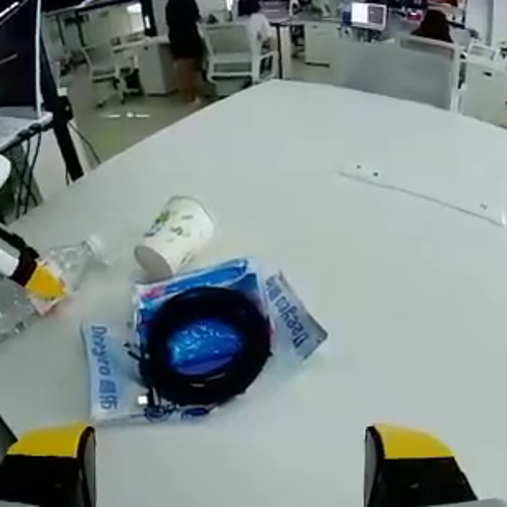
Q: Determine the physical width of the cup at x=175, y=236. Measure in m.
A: 0.056 meters
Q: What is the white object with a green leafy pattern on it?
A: It is a paper cup lying on its side.
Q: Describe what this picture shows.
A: A white table in an office holds a paper cup, a clear plastic bottle, and a black coil lying on blue and white plastic packaging, with yellow-and-black gripper fingers at the edge of the view.
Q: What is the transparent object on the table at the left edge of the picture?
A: It is a clear plastic bottle.
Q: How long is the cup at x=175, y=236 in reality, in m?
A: 0.093 meters
